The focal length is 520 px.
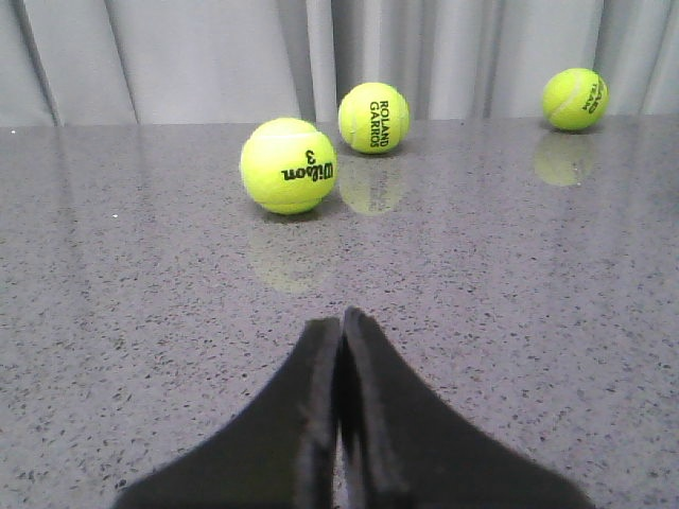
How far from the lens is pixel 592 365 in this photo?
0.753ft

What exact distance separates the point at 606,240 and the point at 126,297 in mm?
295

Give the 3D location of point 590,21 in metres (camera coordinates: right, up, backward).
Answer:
(0.288, 0.241, -0.604)

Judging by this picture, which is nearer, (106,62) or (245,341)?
(245,341)

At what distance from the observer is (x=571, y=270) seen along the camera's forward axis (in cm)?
30.3

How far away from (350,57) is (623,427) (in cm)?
52.7

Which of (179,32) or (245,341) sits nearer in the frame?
(245,341)

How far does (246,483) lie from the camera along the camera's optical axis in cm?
6.0

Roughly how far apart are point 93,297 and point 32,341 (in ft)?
0.14

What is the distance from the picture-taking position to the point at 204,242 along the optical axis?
0.35 meters

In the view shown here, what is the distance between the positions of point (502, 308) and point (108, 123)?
0.55 meters

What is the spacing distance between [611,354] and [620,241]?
12.6cm

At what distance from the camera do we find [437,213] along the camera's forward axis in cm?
38.3

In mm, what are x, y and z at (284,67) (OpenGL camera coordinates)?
(-66, 194, -619)

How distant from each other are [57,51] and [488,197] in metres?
0.50

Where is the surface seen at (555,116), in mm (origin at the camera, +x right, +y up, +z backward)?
(231, 123, -563)

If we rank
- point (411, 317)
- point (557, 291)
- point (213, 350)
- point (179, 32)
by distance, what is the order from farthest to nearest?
1. point (179, 32)
2. point (557, 291)
3. point (411, 317)
4. point (213, 350)

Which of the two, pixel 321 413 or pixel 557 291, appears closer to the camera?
pixel 321 413

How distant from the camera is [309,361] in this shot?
9.6cm

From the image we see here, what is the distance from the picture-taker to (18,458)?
19.0 cm

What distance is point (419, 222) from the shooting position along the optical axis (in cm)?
37.0

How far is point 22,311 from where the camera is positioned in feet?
0.91

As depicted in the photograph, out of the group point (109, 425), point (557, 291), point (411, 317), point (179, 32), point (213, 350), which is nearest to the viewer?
point (109, 425)
